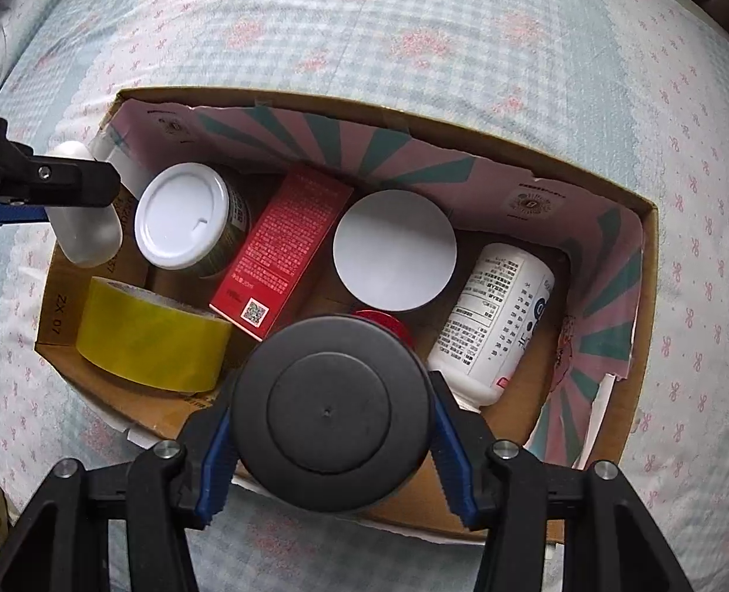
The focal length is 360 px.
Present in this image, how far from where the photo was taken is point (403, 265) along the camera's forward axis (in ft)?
0.63

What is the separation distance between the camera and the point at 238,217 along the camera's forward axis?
0.664 ft

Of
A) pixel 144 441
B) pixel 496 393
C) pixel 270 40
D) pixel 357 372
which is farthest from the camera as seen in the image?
pixel 270 40

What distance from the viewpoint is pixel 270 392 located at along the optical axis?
8.5 centimetres

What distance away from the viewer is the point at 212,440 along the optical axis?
0.08 metres

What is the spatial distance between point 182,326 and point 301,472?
11.6 cm

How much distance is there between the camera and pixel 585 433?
143 mm

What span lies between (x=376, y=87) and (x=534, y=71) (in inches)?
5.37

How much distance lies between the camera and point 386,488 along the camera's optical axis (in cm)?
7.6

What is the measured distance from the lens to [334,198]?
0.20 metres

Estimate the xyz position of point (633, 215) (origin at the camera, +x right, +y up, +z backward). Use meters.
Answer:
(0.133, 0.038, -0.137)

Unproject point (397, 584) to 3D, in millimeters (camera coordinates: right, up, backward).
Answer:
(29, -208, -199)

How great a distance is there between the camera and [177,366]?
161 millimetres

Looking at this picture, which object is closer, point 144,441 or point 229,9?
point 144,441

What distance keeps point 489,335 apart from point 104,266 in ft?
0.77

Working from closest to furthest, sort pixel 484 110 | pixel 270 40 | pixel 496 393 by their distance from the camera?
pixel 496 393
pixel 484 110
pixel 270 40

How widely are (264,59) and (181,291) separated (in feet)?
0.69

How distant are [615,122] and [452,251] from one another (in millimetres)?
208

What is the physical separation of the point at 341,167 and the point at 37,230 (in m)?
0.34

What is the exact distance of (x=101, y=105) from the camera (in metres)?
0.27

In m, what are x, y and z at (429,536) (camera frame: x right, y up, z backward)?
(0.028, -0.098, -0.122)

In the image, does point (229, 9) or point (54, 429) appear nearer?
point (54, 429)
